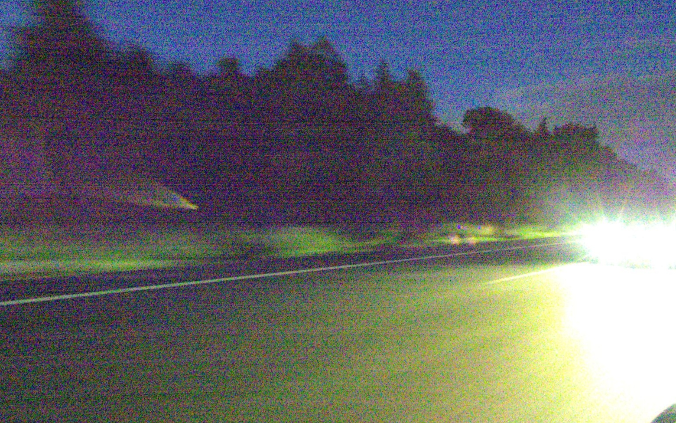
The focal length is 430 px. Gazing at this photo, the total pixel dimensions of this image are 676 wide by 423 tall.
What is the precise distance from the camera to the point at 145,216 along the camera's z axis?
51.5 feet

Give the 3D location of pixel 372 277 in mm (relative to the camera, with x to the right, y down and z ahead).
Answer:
(769, 1435, 9776)

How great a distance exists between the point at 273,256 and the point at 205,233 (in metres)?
2.53

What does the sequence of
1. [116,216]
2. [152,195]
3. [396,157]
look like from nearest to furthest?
[116,216]
[152,195]
[396,157]

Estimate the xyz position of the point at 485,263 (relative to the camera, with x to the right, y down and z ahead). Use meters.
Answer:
(4.35, 1.45, 12.87)

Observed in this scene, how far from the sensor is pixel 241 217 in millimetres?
17826

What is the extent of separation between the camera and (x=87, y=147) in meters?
16.7

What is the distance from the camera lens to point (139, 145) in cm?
1704

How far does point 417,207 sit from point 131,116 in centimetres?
1720

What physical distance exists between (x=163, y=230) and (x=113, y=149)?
597cm

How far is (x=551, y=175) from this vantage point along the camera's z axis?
141 ft

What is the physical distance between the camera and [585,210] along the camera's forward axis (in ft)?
153

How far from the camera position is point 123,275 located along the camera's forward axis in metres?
9.80

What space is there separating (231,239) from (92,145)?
7.95 metres

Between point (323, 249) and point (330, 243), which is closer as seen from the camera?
point (323, 249)

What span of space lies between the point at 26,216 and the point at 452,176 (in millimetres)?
27843

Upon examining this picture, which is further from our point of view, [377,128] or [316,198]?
[377,128]

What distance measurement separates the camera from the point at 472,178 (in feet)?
109

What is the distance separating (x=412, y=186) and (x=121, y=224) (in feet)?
58.2

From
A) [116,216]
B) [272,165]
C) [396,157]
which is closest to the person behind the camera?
[116,216]

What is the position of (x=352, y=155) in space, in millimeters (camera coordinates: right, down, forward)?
(956, -3650, 29280)

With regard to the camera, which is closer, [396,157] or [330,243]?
[330,243]

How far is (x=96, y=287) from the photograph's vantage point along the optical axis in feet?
26.9
